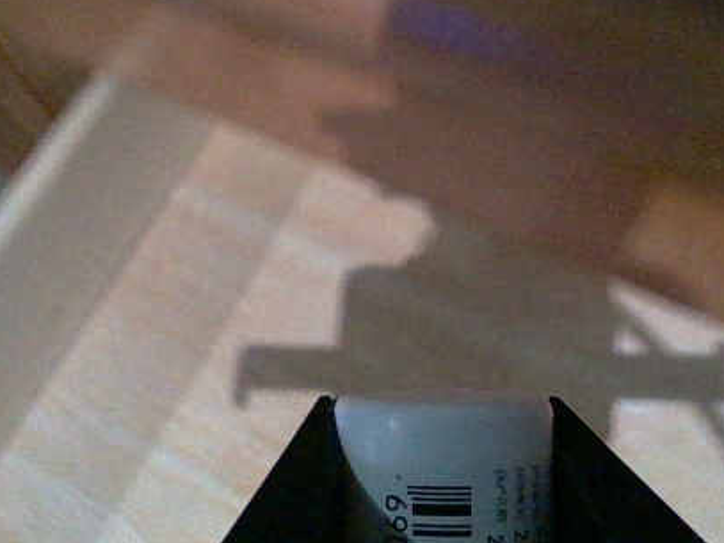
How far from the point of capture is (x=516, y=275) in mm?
278

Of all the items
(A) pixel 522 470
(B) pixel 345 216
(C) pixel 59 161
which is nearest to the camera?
(A) pixel 522 470

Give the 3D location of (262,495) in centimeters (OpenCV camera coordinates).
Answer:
(-1.1, 2.5, 7.9)

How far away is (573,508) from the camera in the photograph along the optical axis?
82mm

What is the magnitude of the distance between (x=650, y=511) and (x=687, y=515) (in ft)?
0.626

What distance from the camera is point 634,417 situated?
252 mm

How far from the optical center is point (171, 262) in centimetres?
29.9

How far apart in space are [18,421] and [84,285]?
2.29 inches

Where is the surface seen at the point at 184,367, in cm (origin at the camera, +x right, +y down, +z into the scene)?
(-7.0, 3.8, 28.1)

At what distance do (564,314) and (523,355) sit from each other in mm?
23

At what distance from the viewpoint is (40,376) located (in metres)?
0.279

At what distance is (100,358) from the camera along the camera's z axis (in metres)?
0.286

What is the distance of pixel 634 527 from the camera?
2.86 inches

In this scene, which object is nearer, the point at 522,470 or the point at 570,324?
the point at 522,470

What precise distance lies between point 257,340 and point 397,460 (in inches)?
8.04

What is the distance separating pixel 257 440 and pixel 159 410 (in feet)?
0.135

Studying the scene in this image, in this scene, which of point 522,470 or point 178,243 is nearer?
point 522,470

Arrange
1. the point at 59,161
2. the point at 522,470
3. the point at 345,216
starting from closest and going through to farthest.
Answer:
the point at 522,470, the point at 59,161, the point at 345,216

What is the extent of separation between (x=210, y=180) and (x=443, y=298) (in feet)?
0.379

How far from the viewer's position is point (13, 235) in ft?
0.771

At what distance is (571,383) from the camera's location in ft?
0.852

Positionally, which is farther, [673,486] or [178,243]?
[178,243]

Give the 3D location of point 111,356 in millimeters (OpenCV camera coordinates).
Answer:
(-100, 34, 286)
